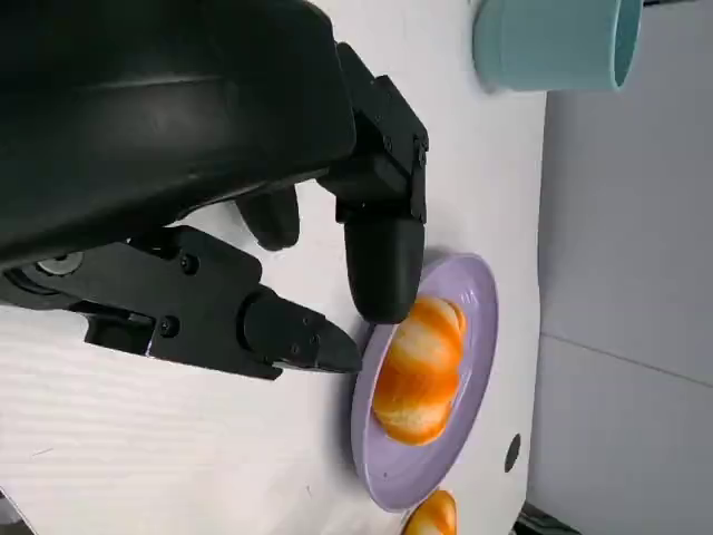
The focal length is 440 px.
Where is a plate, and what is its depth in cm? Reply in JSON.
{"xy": [399, 474], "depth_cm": 33.6}
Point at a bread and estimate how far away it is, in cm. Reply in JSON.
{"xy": [417, 383], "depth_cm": 27.0}
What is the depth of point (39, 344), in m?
0.143
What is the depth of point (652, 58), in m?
0.438
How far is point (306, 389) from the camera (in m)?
0.251
